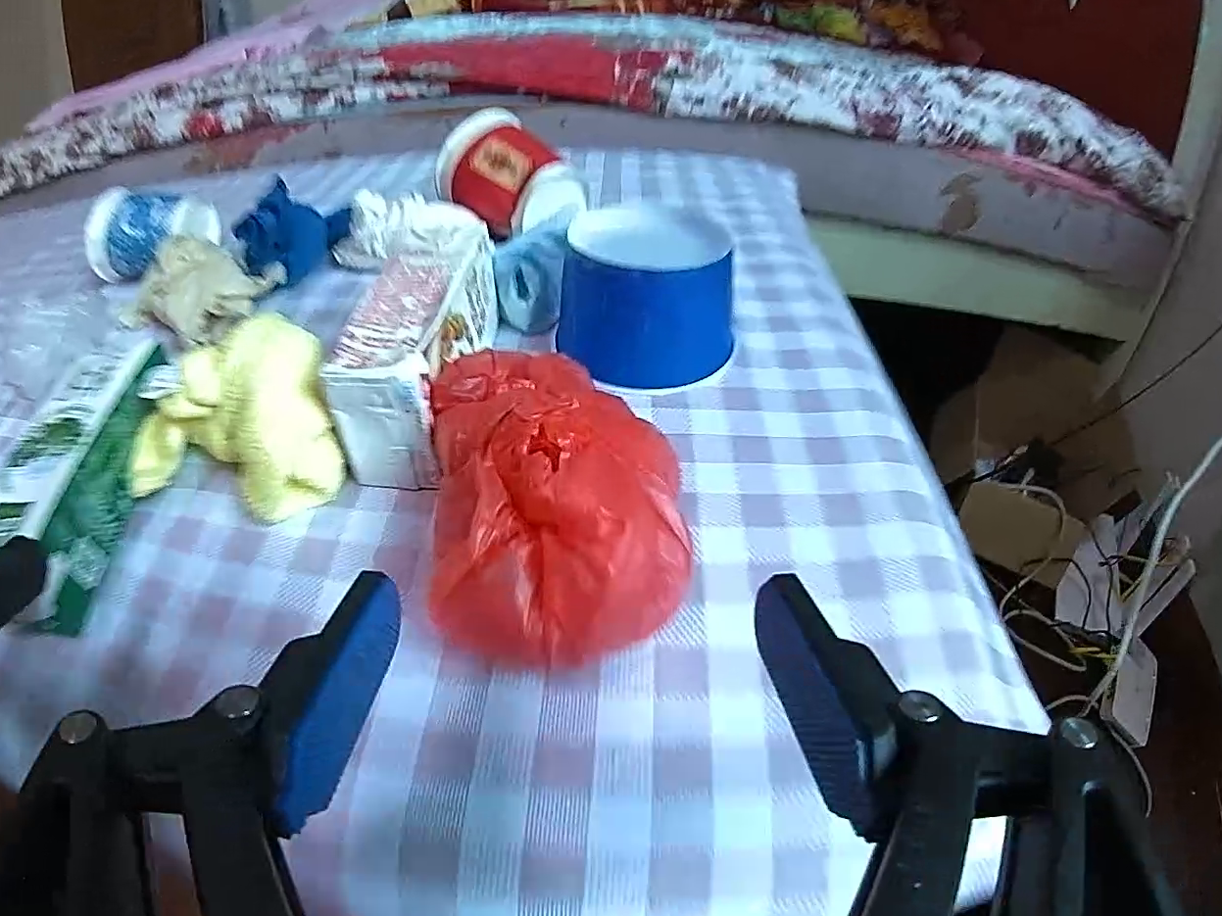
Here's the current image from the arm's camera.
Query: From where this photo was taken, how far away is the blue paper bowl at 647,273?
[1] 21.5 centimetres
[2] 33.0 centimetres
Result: [1] 21.5 centimetres
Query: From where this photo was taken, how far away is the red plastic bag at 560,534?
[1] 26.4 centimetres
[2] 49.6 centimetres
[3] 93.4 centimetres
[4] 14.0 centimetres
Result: [4] 14.0 centimetres
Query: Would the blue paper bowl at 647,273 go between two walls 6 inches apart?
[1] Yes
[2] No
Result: [1] Yes
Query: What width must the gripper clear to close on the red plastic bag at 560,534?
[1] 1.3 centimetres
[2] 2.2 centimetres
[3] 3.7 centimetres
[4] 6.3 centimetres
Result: [4] 6.3 centimetres
